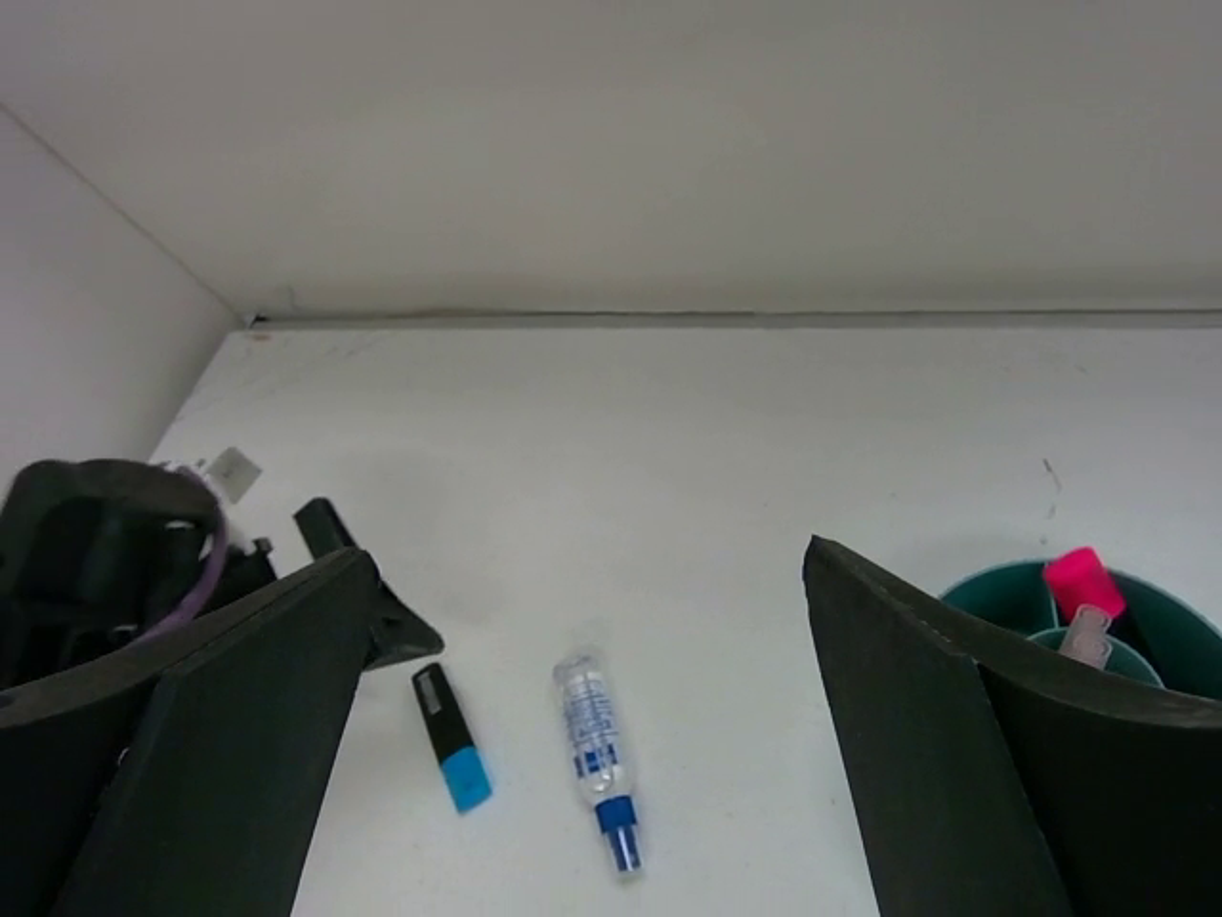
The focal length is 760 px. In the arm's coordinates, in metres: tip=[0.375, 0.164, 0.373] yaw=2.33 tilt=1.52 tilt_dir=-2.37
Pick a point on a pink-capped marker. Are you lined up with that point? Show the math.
Pink-capped marker: at (1083, 591)
Where the gripper would land, going straight down: (806, 857)
Error right in the image ≈ 0.153 m
Error up in the image ≈ 0.085 m
Image right, in the arm's axes = (cos(yaw), sin(yaw)) = (cos(2.33), sin(2.33)) = (-0.688, 0.725)
Image up, in the arm's axes = (-sin(yaw), cos(yaw)) = (-0.725, -0.688)
Move = error right × image right + error up × image up = 0.153 × (-0.688, 0.725) + 0.085 × (-0.725, -0.688) = (-0.167, 0.052) m
Goal = tip + move = (0.375, 0.164) + (-0.167, 0.052) = (0.208, 0.216) m
Length of the move = √((-0.167)² + 0.052²) = 0.175 m
Lined up (within 0.02 m)? 0.175 ≥ 0.02, so no
